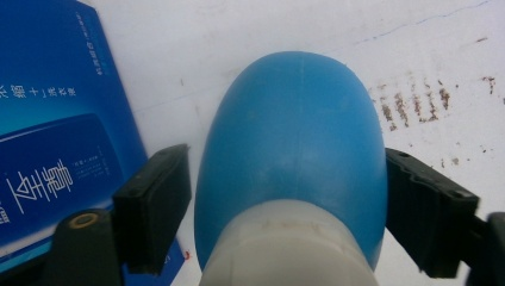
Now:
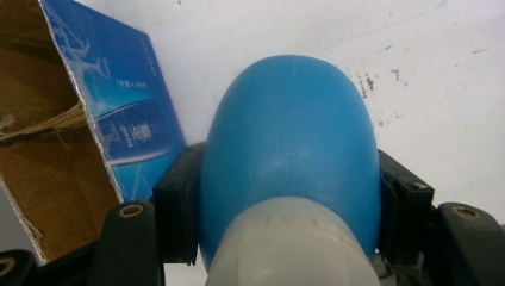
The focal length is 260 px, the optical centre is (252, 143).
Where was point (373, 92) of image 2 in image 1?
[448, 111]
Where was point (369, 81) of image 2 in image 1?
[444, 94]
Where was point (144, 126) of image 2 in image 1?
[58, 169]
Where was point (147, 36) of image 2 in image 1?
[92, 11]
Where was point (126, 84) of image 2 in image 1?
[19, 91]
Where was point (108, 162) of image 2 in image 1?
out of view
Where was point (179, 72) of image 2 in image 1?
[144, 69]
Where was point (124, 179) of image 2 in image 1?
out of view
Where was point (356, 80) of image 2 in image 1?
[422, 91]
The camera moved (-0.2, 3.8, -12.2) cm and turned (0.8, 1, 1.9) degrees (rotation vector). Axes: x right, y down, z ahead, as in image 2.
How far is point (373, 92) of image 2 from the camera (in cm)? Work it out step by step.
Match in image 1: (448, 111)
Lens distortion: small
Without the rotation = (448, 111) rotated by (-0.8, -1, -1.9) degrees = (440, 109)
Parallax in x = 440 - 373 = 67 px
Pixels from centre = 440 - 252 = 188 px
Depth = (focal length × move right - pixels from centre × move ahead) / parallax = (260 × (-0.2) - 188 × (-12.2)) / 67 = (-52 - (-2293.6)) / 67 = 2241.6 / 67 = 33.5 cm
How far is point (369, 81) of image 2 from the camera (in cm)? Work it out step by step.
Match in image 1: (444, 94)
Lens distortion: small
Without the rotation = (444, 94) rotated by (-0.8, -1, -1.9) degrees = (435, 92)
Parallax in x = 435 - 369 = 66 px
Pixels from centre = 435 - 252 = 183 px
Depth = (focal length × move right - pixels from centre × move ahead) / parallax = (260 × (-0.2) - 183 × (-12.2)) / 66 = (-52 - (-2232.6)) / 66 = 2180.6 / 66 = 33.0 cm
